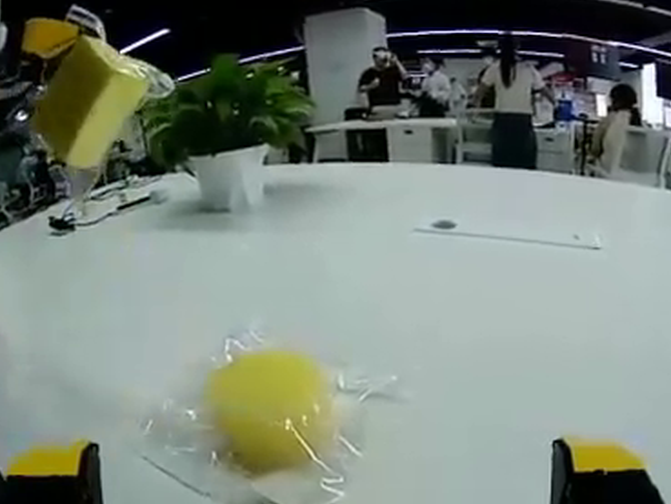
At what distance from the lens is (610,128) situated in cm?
191.2

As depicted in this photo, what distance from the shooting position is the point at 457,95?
383.8 centimetres

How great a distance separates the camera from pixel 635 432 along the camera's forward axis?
0.175 m

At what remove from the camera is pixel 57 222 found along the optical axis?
891 millimetres

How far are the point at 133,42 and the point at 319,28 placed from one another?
273.3 cm

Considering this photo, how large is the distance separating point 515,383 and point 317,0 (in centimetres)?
589.4

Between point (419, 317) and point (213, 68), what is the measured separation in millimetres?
610

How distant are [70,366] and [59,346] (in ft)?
0.197

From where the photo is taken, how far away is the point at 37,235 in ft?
3.129

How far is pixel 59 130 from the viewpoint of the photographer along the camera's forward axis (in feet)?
0.739

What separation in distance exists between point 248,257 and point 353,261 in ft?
0.507

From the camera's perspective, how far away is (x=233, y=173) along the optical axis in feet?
2.452

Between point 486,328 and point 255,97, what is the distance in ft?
2.023

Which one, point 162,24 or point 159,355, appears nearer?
point 159,355

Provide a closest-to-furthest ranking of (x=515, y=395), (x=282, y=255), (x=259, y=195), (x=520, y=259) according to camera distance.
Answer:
(x=515, y=395) < (x=520, y=259) < (x=282, y=255) < (x=259, y=195)

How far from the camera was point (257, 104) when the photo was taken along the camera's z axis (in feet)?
2.347

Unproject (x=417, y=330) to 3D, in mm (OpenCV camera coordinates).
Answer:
(73, 69, 330)

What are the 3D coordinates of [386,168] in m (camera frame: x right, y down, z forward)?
(0.151, -0.249, 1.114)

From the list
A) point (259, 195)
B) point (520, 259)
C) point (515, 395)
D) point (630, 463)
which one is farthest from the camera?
point (259, 195)

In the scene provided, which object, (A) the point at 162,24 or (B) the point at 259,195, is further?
(A) the point at 162,24

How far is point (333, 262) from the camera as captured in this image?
1.609ft

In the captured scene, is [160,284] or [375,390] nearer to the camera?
[375,390]

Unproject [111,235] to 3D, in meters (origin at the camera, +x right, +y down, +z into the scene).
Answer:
(-0.510, -0.045, 0.771)
